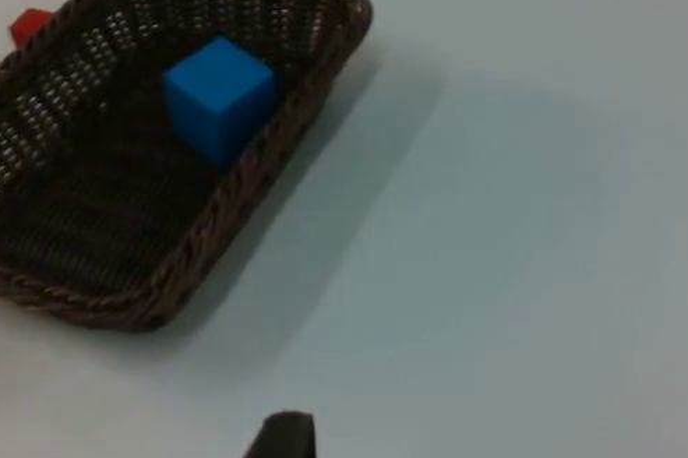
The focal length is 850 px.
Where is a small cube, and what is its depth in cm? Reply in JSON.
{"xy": [219, 90], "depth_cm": 51.0}
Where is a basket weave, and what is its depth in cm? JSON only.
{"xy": [59, 196], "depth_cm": 53.7}
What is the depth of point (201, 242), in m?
0.436
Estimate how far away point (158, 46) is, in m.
0.623
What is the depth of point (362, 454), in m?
0.418
